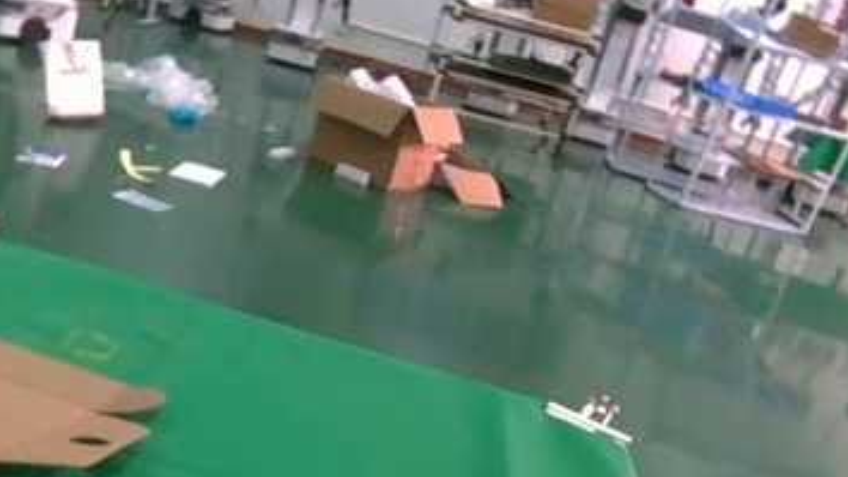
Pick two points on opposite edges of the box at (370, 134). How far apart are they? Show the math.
Actual size ≈ 59.0 cm
Edges: (317, 119), (439, 155)
Size in the image = √((439 - 317)² + (155 - 119)²) = 127 px
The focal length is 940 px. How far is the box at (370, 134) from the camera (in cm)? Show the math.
Distance = focal length × actual size / size in the image = 940 × 59.0 / 127 = 436.7 cm
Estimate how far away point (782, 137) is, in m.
5.56
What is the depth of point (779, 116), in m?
5.13
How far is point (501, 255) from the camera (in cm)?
382.2
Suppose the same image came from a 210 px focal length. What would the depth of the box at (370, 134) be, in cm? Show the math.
Distance = focal length × actual size / size in the image = 210 × 59.0 / 127 = 97.6 cm
